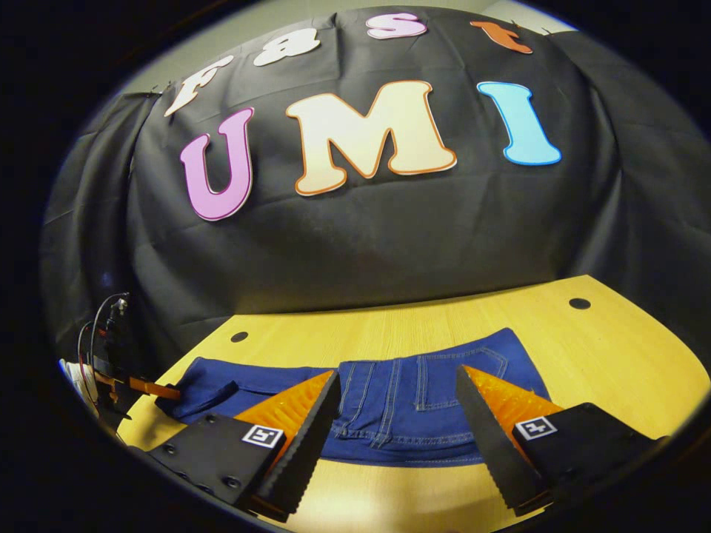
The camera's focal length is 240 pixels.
Pixel <358, 306> is at a depth of 0.628 metres.
The estimated depth of pixel <246, 238> from the camera is 0.594 metres.
Of pixel <317, 321> and pixel <341, 146>, the one in front from the camera's view is pixel <341, 146>.
In camera coordinates, pixel <318, 305> has a depth of 0.653 metres.
With pixel <514, 210> set to zero depth, pixel <395, 289> sits at 0.137 metres.
